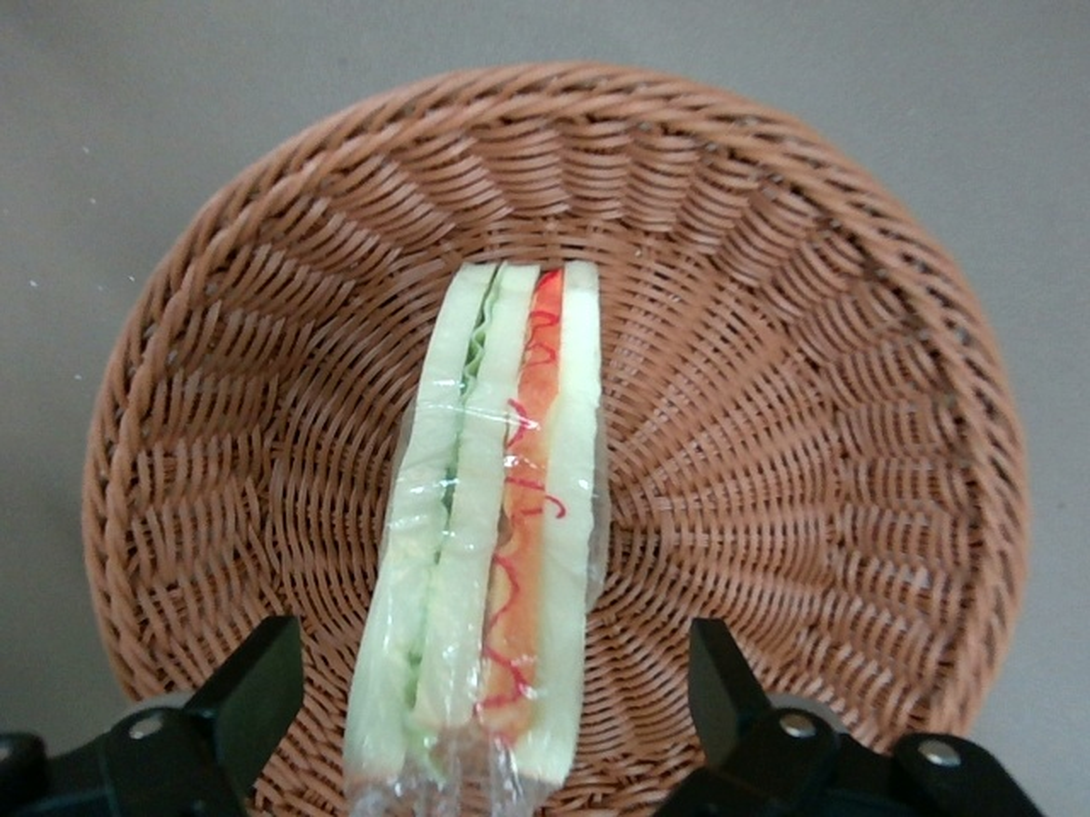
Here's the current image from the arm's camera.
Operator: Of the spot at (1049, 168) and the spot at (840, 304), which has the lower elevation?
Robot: The spot at (1049, 168)
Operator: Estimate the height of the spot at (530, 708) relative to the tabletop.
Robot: 12.4 cm
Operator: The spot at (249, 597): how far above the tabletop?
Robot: 2.1 cm
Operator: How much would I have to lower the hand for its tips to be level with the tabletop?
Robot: 9.8 cm
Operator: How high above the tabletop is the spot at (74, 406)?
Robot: 0.0 cm
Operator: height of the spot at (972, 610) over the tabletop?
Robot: 6.0 cm
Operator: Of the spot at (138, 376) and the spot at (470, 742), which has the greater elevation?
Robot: The spot at (470, 742)
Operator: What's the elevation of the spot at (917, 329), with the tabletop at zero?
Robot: 5.4 cm
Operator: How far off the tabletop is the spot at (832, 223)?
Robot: 5.1 cm
